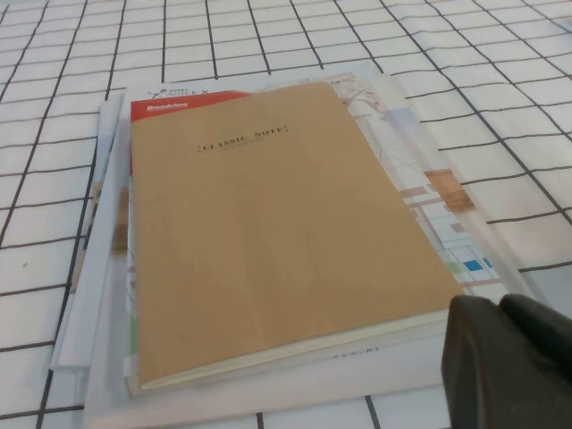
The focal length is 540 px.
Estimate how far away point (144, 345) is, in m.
0.230
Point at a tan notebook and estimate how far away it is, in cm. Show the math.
Location: (269, 232)
Edge pixels: (136, 241), (417, 224)
Size in the image = √((417 − 136)² + (241 − 224)²) = 282 px
Actual size ≈ 14.3 cm
Depth = focal length × actual size ÷ size in the image = 540 × 14.3 ÷ 282 = 27.4 cm
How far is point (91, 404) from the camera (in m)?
0.238
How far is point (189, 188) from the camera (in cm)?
30.7
